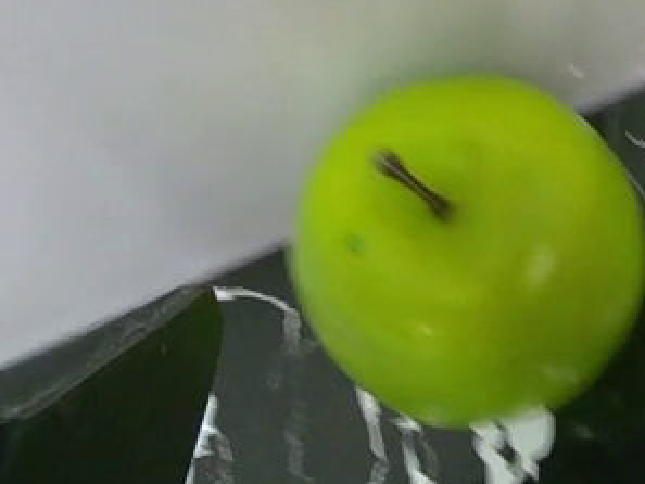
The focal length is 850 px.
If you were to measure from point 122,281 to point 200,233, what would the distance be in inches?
1.42

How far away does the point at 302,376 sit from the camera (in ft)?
0.848

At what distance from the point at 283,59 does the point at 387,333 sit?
2.63 inches

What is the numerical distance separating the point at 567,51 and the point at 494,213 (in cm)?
7.0

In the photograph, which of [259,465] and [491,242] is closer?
[491,242]

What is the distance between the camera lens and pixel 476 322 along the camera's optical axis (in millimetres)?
164

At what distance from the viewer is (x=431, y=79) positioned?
0.640 feet

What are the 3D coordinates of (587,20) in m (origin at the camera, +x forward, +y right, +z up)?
(0.199, 0.065, 0.055)

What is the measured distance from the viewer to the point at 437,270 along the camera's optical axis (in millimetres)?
165

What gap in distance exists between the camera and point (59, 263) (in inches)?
10.47

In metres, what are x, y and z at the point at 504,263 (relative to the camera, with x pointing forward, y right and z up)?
(0.162, 0.036, -0.004)

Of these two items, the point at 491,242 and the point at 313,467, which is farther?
the point at 313,467

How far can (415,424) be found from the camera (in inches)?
9.33

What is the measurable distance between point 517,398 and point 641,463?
5.2 cm

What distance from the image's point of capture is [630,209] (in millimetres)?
178

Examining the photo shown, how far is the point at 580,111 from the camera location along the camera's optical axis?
0.234 metres

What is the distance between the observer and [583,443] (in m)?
0.212

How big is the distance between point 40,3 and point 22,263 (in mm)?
115

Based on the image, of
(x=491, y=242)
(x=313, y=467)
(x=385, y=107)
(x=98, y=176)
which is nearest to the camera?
(x=491, y=242)

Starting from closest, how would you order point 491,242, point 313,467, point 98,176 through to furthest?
point 491,242 < point 98,176 < point 313,467

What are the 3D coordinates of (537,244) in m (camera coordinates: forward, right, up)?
(0.162, 0.042, 0.000)

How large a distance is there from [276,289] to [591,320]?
0.402 ft
